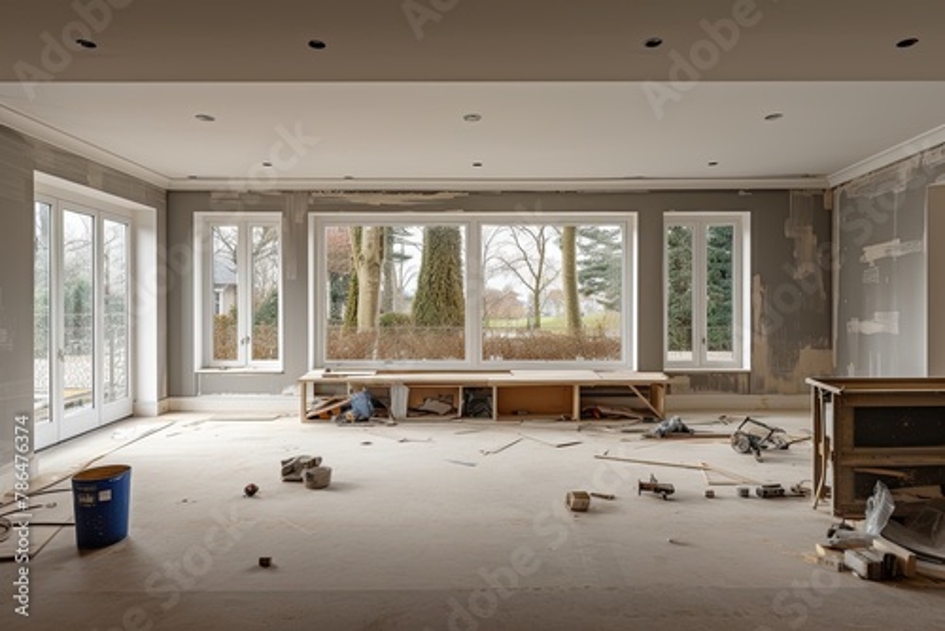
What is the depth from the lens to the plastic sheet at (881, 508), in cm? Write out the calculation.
Opposite edges: (888, 487), (866, 534)
Real size across the line of sight ≈ 28.2 cm
Size in pixels = sqrt((888 - 866)^2 + (534 - 487)^2) = 52 px
Focal length ≈ 580 px
Depth = focal length * real size / size in pixels = 580 * 28.2 / 52 = 314.5 cm
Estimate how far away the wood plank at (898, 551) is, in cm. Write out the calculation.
Opposite edges: (879, 537), (916, 575)
Real size across the line of sight ≈ 24.8 cm
Size in pixels = sqrt((916 - 879)^2 + (575 - 537)^2) = 53 px
Depth = focal length * real size / size in pixels = 580 * 24.8 / 53 = 271.4 cm
